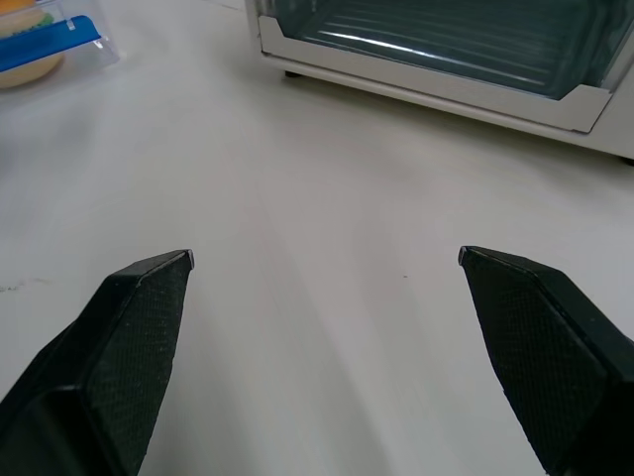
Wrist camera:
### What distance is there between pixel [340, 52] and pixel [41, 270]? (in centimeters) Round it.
roughly 25 centimeters

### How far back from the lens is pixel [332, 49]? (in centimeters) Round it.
Close to 29 centimeters.

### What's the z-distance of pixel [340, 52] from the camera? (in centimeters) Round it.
It's about 29 centimeters away.

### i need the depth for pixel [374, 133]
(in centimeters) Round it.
30 centimeters or so.

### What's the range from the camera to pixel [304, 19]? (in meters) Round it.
The depth is 0.33 meters.

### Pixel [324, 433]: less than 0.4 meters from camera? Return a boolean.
True

